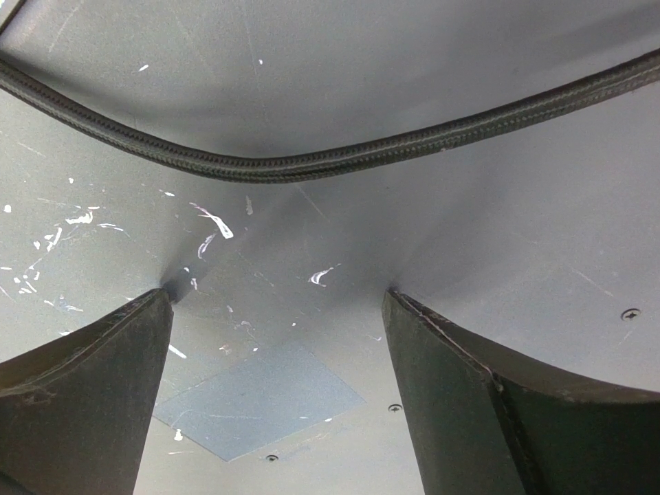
Q: What is the distance between the camera and pixel (431, 63)? Roughly is fine.
A: about 11cm
Q: What is the distance between the camera and pixel (290, 380)? Roughly is fine.
A: about 18cm
Q: What's the camera's distance to pixel (516, 185)? Roughly is fine.
A: about 13cm
Q: What's the distance from my viewpoint to pixel (73, 349)? Roughly is fine.
A: about 9cm
